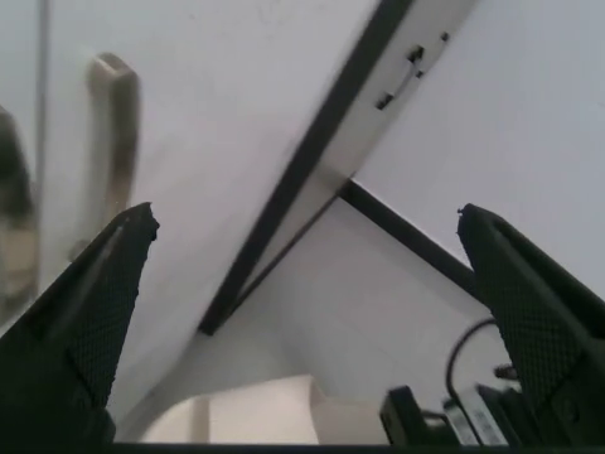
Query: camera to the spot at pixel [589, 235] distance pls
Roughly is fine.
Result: The z-distance from the camera to the spot at pixel [589, 235] is 100 centimeters.
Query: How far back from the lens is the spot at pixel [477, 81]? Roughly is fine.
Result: The camera sees the spot at pixel [477, 81] at a depth of 93 centimeters.
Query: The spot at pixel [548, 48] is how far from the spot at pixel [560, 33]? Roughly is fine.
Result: Taking depth into account, the spot at pixel [560, 33] and the spot at pixel [548, 48] are 3 centimeters apart.
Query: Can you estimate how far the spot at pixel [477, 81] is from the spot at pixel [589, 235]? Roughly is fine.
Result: Going straight from the spot at pixel [589, 235] to the spot at pixel [477, 81] covers 45 centimeters.
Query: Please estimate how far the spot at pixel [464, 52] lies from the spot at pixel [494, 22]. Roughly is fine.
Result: The distance separating the spot at pixel [464, 52] and the spot at pixel [494, 22] is roughly 8 centimeters.
